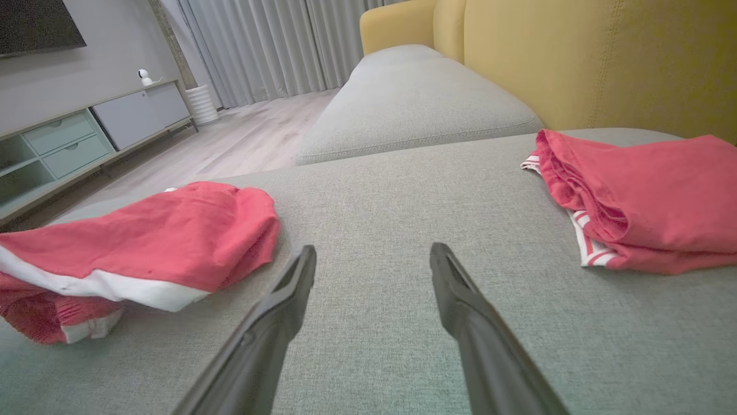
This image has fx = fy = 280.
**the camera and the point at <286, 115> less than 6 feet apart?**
Nope

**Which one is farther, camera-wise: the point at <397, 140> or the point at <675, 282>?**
The point at <397, 140>

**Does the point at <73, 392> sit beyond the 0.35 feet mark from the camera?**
Yep

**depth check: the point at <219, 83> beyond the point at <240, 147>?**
Yep

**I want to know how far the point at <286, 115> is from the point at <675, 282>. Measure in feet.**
10 feet

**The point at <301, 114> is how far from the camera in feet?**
8 feet

